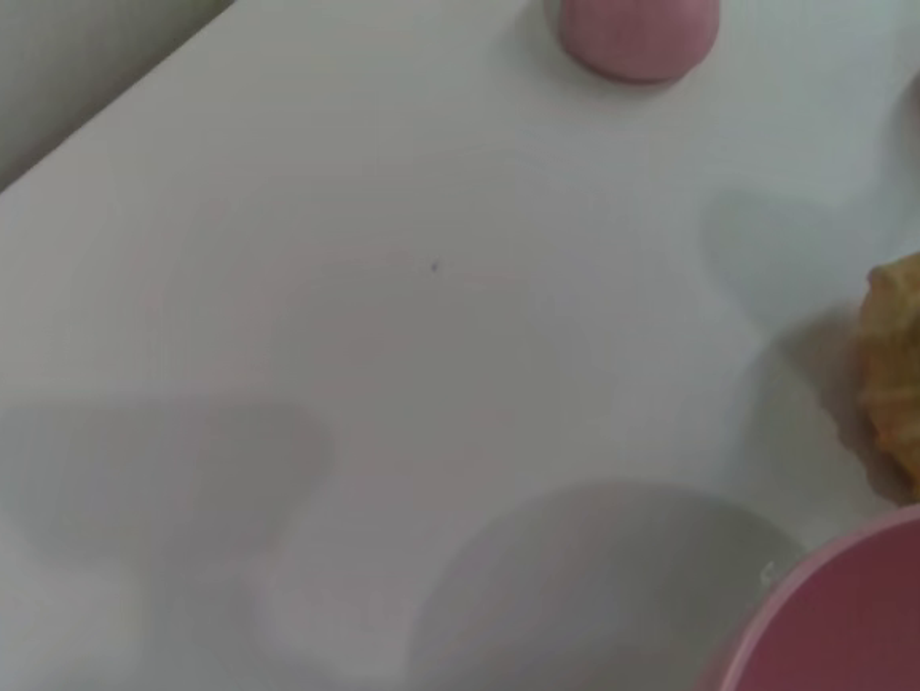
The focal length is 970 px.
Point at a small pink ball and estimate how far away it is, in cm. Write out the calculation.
Position in the image: (636, 32)
Edge pixels: (560, 43), (715, 43)
Apparent size = 715 - 560 = 155 px
Actual size ≈ 5.9 cm
Depth = focal length * actual size / apparent size = 970 * 5.9 / 155 = 36.9 cm
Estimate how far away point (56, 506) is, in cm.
30.9
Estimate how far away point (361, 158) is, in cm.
36.7
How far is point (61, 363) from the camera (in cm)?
32.8
